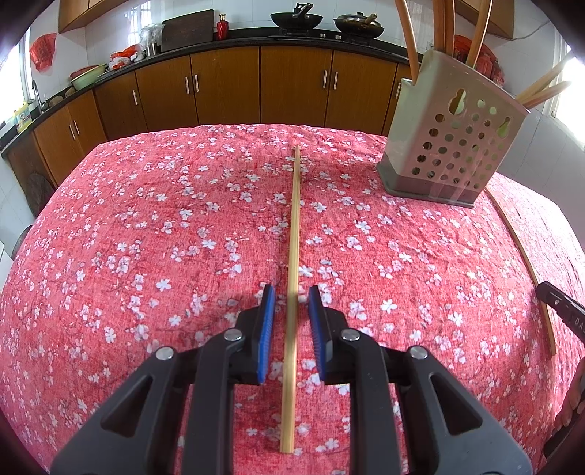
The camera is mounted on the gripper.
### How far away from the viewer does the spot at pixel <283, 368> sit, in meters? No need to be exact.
0.10

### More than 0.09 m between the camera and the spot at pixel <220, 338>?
No

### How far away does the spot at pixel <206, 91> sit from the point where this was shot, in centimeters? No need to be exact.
100

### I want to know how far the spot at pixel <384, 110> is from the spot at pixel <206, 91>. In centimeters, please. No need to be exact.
105

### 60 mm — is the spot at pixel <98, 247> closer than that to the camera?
No

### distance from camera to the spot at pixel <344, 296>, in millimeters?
134

